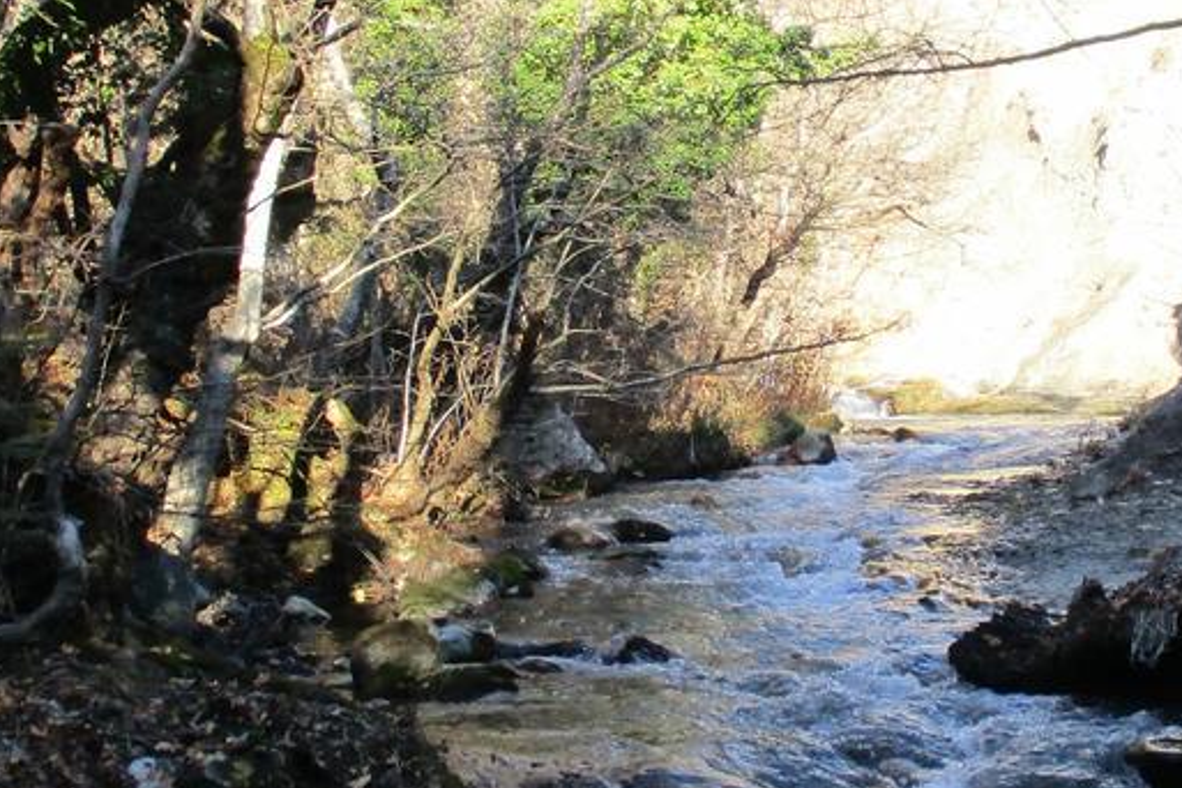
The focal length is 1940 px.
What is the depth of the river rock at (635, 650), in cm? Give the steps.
Endpoints: (604, 658), (674, 655)
True size: about 36.6 cm
Apparent size = sqrt((674 - 604)^2 + (658 - 655)^2) = 70 px
Distance = focal length * true size / apparent size = 1940 * 36.6 / 70 = 1014.3 cm
